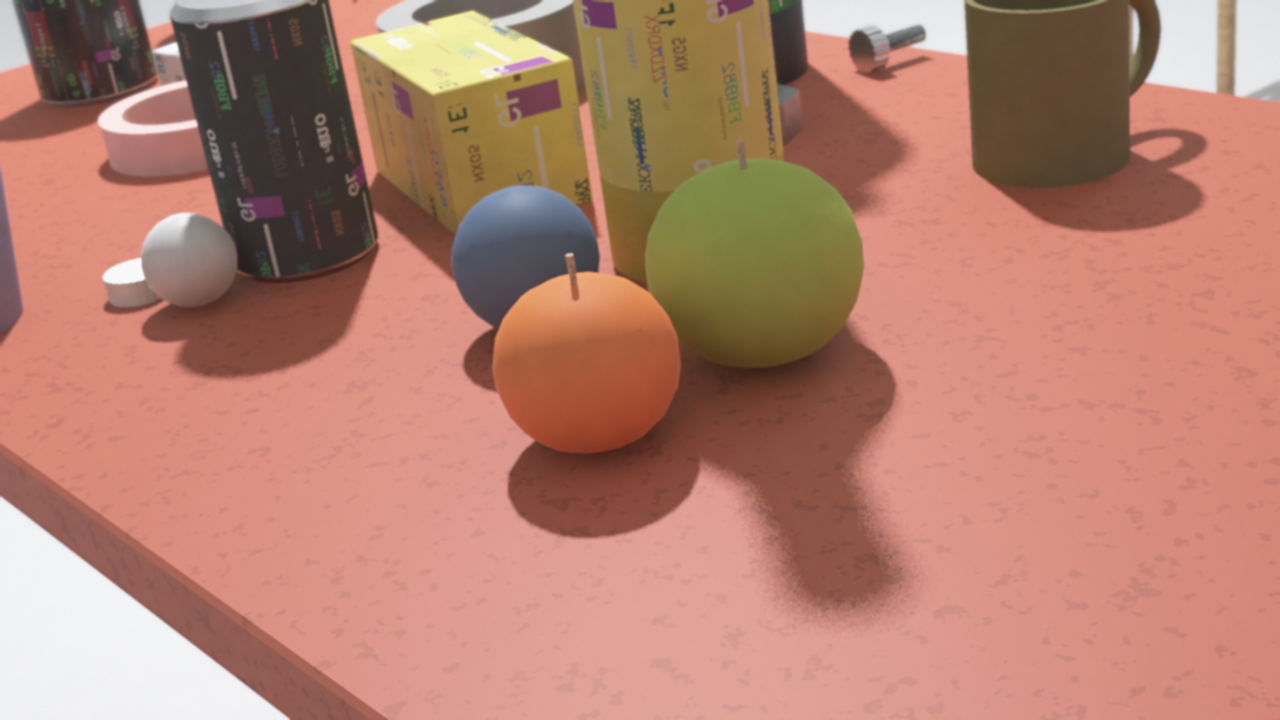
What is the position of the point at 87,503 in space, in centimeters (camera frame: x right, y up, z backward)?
(-18.9, -4.9, -58.8)

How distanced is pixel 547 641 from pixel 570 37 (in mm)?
528

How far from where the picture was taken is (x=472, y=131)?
2.472ft

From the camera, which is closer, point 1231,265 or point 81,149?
point 1231,265

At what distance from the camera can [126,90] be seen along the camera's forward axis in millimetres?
1066

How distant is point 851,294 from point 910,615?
156mm

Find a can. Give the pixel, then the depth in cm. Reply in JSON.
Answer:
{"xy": [277, 134], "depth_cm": 71.6}

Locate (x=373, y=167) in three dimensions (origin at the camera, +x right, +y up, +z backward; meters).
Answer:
(-0.136, 0.098, -0.879)

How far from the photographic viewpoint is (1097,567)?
18.69 inches

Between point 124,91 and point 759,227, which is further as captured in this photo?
point 124,91

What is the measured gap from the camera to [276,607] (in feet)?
1.679

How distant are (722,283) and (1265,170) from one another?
28.0cm

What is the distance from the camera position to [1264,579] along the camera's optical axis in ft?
1.508

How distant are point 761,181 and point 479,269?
11.6 centimetres

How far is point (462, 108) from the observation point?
2.453 feet

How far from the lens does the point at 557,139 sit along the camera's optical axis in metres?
0.772

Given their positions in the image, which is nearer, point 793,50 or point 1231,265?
point 1231,265

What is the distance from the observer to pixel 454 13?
0.996 meters
